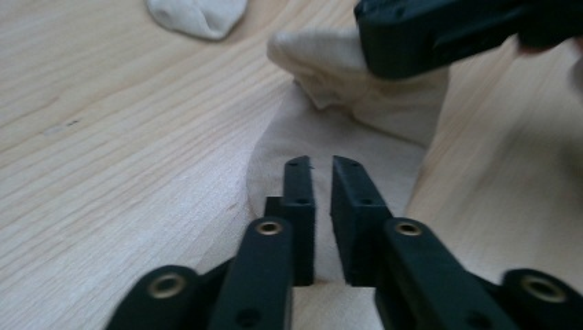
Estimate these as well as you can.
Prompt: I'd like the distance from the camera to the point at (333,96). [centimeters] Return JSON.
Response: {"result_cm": 15.9}

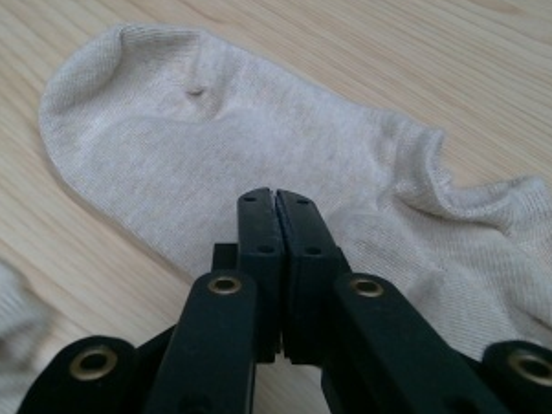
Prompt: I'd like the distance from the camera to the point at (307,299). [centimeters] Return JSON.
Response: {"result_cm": 7.6}

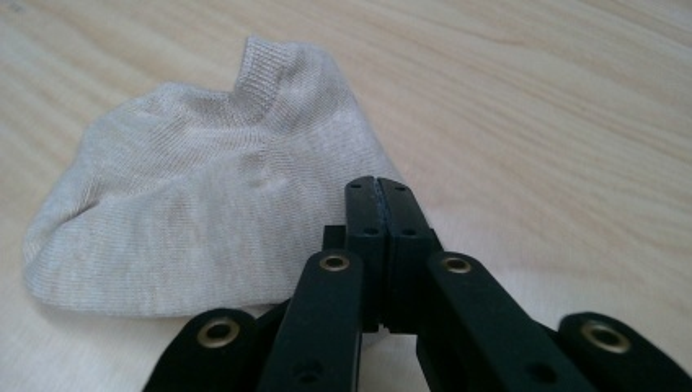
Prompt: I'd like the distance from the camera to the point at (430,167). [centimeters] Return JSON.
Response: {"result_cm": 12.9}

